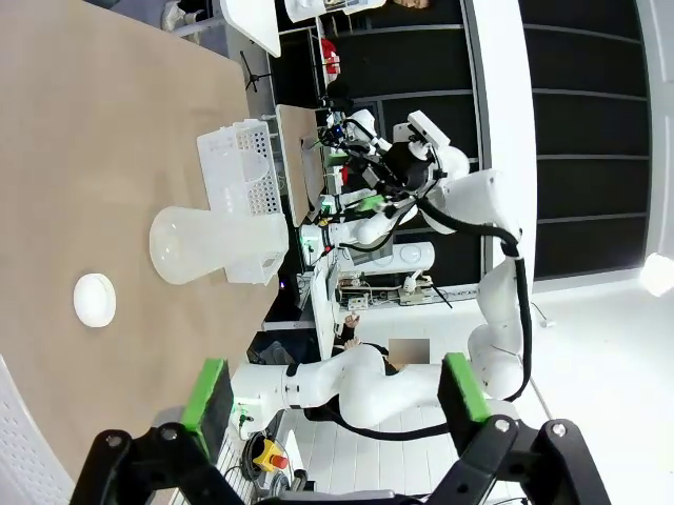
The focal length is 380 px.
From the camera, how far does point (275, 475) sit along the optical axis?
1016 mm

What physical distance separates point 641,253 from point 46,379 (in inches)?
262.51

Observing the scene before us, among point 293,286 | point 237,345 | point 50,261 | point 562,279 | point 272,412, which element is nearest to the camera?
point 50,261

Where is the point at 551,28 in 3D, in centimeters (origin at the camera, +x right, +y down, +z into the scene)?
(256.7, -274.6, 341.2)

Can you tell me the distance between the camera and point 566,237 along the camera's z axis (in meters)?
4.552

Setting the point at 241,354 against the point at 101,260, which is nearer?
the point at 101,260

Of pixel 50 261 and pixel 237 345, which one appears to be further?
pixel 237 345

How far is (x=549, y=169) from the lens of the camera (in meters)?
4.173

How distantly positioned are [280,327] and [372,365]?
4.647ft

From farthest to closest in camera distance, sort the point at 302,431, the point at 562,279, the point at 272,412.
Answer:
the point at 562,279 → the point at 302,431 → the point at 272,412

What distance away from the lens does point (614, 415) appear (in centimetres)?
262.4

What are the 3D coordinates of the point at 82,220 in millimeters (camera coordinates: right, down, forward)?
(-248, -39, 316)

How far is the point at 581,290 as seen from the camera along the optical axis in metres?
4.630

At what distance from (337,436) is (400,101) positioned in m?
3.651

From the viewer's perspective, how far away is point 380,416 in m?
0.791

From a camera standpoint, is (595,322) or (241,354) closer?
(241,354)

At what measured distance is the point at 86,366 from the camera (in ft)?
0.984

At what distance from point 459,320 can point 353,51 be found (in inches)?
138.40

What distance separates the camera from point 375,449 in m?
2.937

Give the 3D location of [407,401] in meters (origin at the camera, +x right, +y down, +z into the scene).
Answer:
(0.161, 0.319, 0.808)

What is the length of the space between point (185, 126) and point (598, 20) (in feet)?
17.430

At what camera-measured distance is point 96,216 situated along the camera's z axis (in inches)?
13.29

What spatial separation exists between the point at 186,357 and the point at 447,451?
2.930 metres
